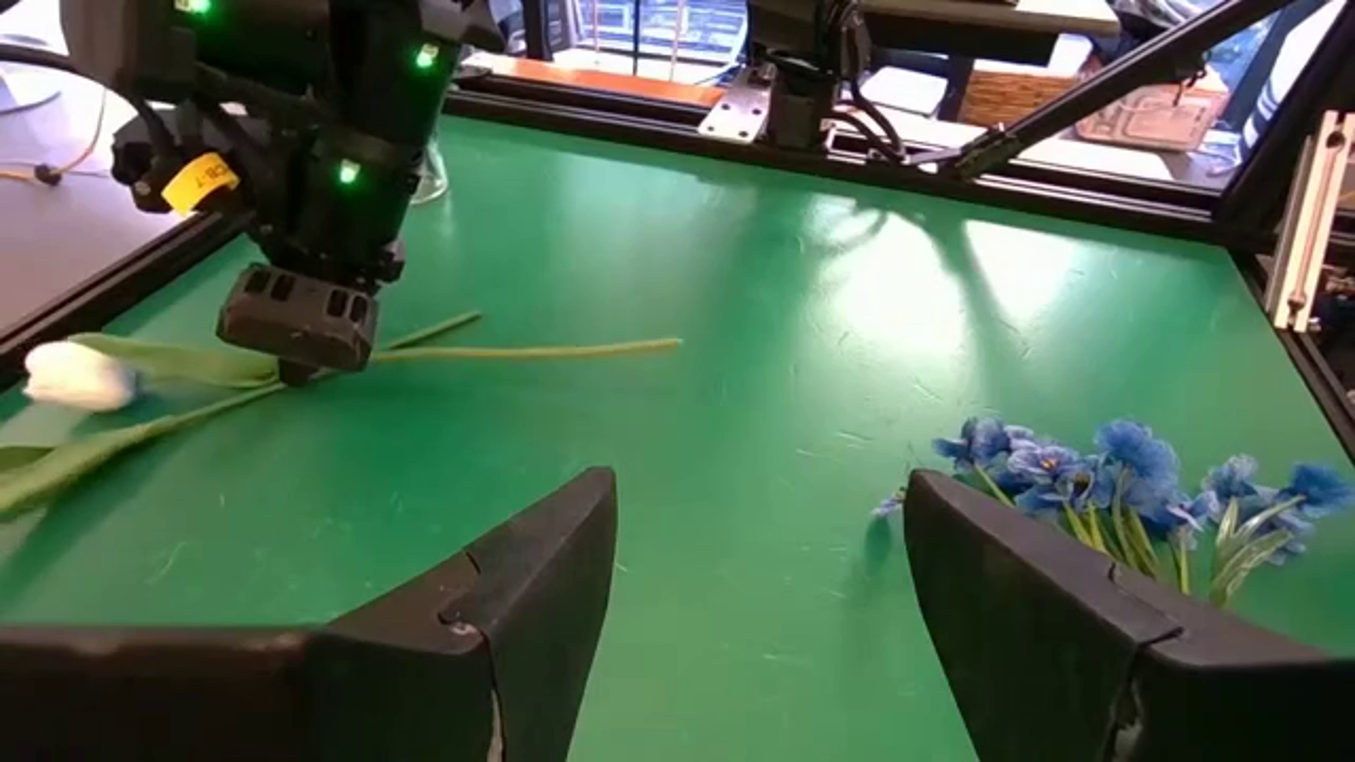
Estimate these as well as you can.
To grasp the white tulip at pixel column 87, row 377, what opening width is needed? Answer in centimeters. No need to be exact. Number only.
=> 3
